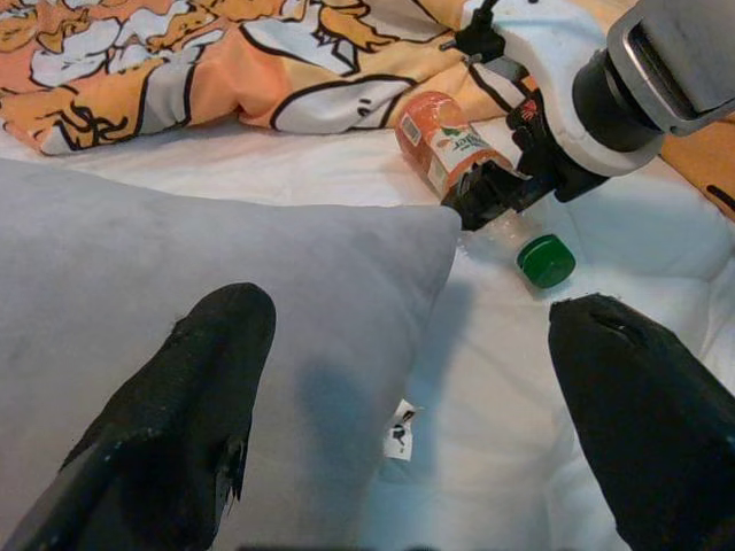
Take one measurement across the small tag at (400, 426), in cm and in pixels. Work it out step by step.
Actual size ≈ 2.3 cm
Edge pixels: (396, 458), (404, 401)
Size in the image = √((404 − 396)² + (458 − 401)²) = 58 px
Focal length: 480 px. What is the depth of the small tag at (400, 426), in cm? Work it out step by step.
Distance from the camera = focal length × actual size ÷ size in the image = 480 × 2.3 ÷ 58 = 19.0 cm
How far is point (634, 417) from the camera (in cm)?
7.4
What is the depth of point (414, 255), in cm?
21.6
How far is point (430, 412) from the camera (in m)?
0.277
